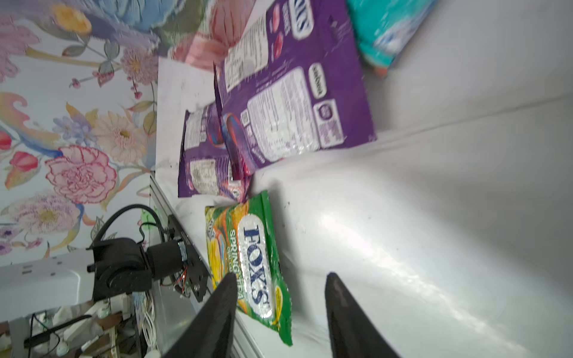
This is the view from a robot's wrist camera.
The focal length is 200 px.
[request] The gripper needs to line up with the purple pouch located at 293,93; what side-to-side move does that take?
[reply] right: 13 millimeters
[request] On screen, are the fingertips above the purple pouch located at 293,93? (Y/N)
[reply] N
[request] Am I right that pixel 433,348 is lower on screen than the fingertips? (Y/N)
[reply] Y
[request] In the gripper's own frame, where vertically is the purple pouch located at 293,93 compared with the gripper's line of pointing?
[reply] up: 68 millimeters
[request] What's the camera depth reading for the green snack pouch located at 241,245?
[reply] 220 millimeters
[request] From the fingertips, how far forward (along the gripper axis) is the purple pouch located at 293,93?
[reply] 95 millimeters
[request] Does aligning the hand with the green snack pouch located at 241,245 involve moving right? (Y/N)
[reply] N
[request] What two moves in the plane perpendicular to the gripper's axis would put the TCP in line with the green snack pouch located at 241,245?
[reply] left: 39 millimeters, then down: 81 millimeters
